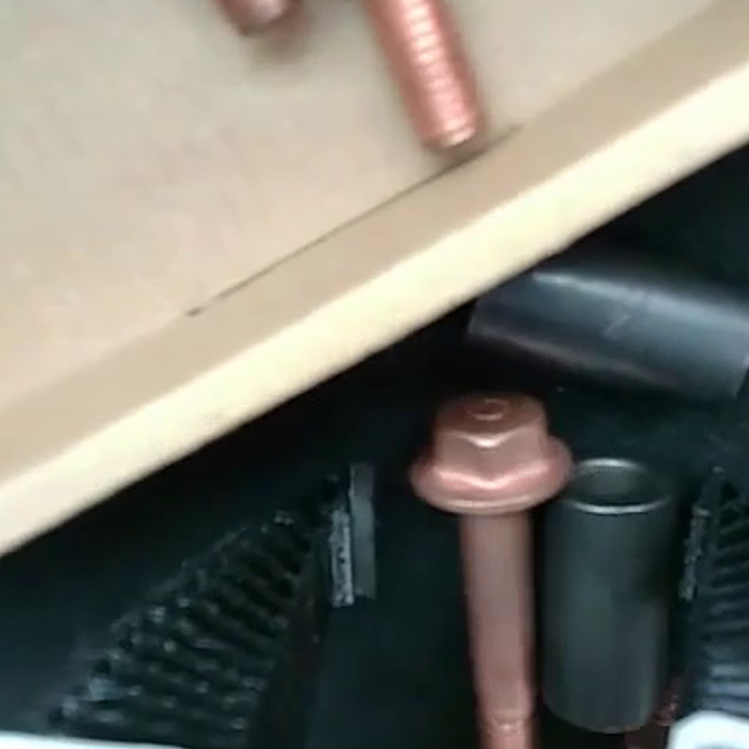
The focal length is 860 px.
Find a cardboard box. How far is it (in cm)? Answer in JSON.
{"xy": [421, 299], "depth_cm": 8.1}
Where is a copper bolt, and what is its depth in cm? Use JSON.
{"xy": [493, 492], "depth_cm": 10.5}
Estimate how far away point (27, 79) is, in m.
0.107
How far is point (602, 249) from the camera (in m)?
0.112
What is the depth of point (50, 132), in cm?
10.9
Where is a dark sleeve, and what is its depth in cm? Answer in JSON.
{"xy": [608, 585], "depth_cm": 11.4}
